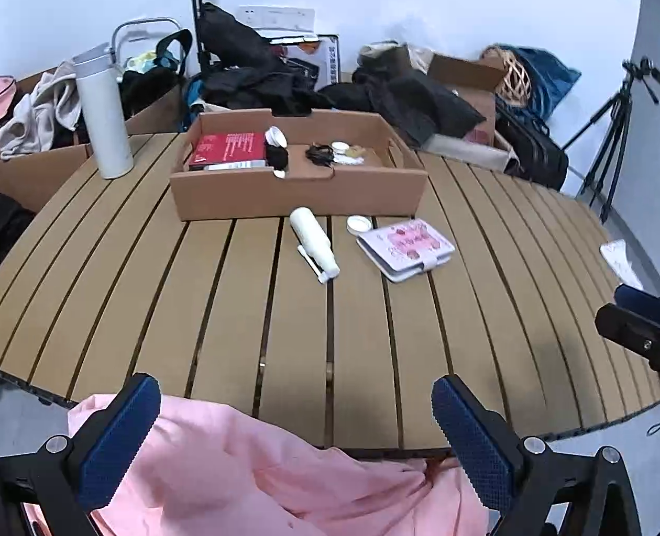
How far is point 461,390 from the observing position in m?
0.09

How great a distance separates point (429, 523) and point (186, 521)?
6.03 inches

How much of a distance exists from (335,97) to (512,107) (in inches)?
23.70

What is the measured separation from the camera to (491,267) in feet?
1.29

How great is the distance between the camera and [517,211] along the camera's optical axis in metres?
0.51

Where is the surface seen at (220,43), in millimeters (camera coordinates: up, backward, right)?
(604, -672, -269)

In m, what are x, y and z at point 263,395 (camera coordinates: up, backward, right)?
(-0.103, -0.243, -0.053)

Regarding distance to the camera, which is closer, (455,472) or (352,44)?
(455,472)

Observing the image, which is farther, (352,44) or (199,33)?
(352,44)

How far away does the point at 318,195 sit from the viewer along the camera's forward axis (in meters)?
0.38

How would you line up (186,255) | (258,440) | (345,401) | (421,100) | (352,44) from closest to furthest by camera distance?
(258,440) < (345,401) < (186,255) < (421,100) < (352,44)

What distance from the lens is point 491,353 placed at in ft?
0.99

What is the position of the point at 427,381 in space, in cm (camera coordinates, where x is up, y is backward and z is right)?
(-10.2, -27.2, 9.0)

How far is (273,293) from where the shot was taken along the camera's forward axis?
31.6 cm

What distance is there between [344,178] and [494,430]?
13.06 inches

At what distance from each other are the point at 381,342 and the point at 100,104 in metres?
0.49

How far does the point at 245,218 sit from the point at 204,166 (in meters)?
0.09

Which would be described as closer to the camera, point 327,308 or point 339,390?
point 339,390

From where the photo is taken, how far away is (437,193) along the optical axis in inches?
19.53

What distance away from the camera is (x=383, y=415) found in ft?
0.80

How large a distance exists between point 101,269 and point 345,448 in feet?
1.05

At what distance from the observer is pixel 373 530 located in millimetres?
161

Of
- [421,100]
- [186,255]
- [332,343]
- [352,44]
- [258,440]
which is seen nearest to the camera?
[258,440]
